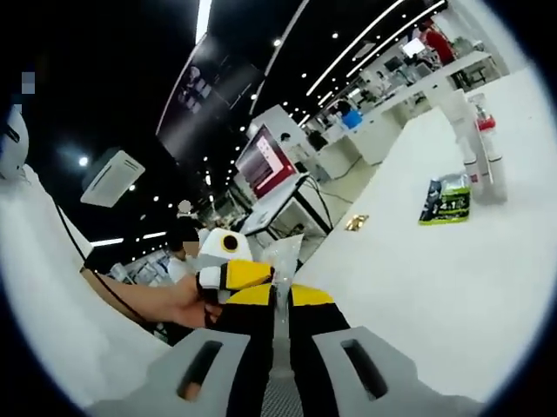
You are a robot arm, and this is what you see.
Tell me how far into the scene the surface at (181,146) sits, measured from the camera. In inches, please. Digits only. 30.3
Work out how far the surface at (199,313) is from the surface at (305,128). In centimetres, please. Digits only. 564.1
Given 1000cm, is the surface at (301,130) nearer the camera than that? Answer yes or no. yes
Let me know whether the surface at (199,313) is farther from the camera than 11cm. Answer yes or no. yes
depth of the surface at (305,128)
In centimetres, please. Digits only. 519.9
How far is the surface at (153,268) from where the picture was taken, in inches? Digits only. 181.5
